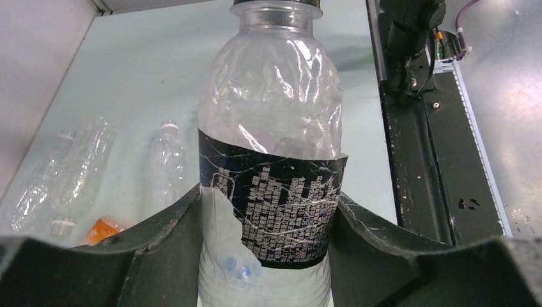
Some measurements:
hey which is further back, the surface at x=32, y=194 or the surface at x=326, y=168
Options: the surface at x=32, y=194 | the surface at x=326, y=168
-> the surface at x=32, y=194
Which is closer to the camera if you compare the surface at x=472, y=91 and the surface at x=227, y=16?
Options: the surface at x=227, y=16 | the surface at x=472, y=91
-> the surface at x=472, y=91
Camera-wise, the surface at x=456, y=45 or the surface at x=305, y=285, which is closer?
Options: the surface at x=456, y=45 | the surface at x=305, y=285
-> the surface at x=305, y=285
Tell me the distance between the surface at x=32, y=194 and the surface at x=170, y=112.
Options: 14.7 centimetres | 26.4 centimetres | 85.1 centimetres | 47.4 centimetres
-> 26.4 centimetres
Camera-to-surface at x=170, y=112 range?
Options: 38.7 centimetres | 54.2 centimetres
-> 54.2 centimetres
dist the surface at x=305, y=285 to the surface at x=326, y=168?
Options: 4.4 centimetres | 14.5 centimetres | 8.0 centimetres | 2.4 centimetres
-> 4.4 centimetres
